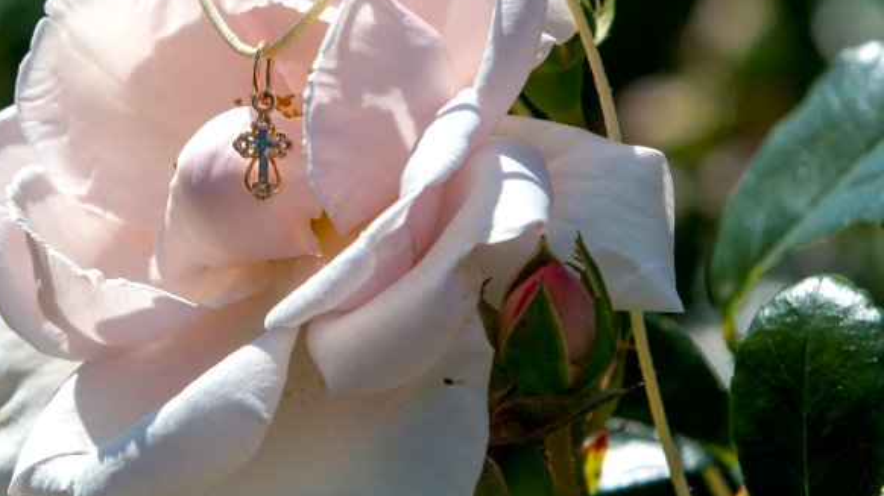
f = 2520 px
Measured point to point, the rose bloom located at x=306, y=278 and the cross pendant located at x=263, y=155 are 2 cm apart.
From the viewpoint of this photo, the rose bud located at x=550, y=328 is 31 cm away.
The rose bloom located at x=306, y=278 sits 35 cm from the camera.
The surface at x=556, y=360 appears at a camera distance of 32 cm.
Checking the cross pendant located at x=263, y=155 against the green leaf located at x=679, y=386, the farther from the camera turns out to be the green leaf.
The distance between the lens and the green sepal located at x=602, y=319 is 32 cm.
The estimated depth of the pink-tinged petal located at x=340, y=484 from the camera is 32 cm.
Measured in 3D, the distance from the rose bud located at x=550, y=328 to the pink-tinged petal located at x=340, y=484 is 3 cm.
